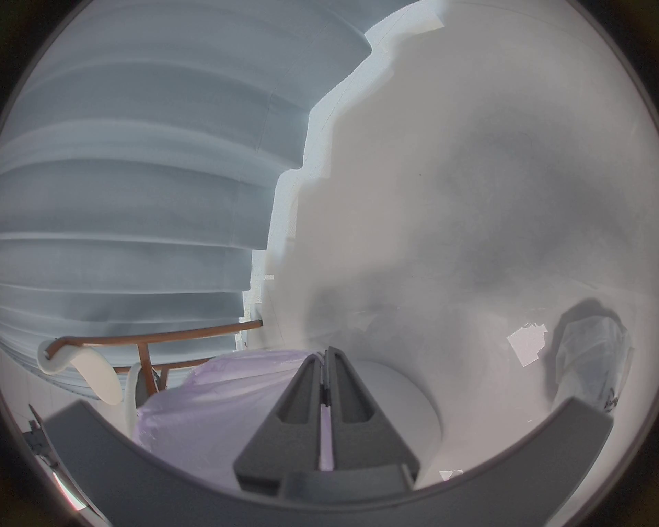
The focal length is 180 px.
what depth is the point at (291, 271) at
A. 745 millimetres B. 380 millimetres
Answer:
B.
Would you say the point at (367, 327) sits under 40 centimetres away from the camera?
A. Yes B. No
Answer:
A.
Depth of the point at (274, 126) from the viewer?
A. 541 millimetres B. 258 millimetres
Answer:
B.
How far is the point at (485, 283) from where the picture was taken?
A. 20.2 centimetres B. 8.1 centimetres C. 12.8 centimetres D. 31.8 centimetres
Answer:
C.
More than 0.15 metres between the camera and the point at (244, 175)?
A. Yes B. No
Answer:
A.
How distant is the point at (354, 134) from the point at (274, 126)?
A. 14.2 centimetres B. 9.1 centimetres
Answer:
A.
